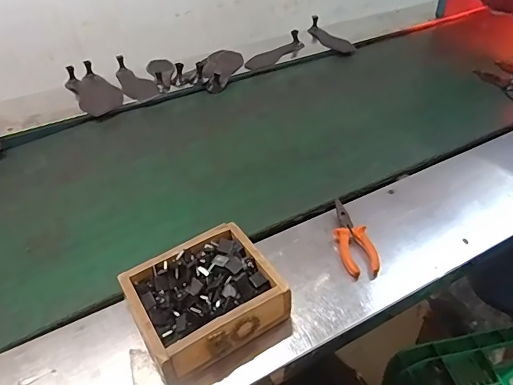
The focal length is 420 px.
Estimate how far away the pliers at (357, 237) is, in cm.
66.4
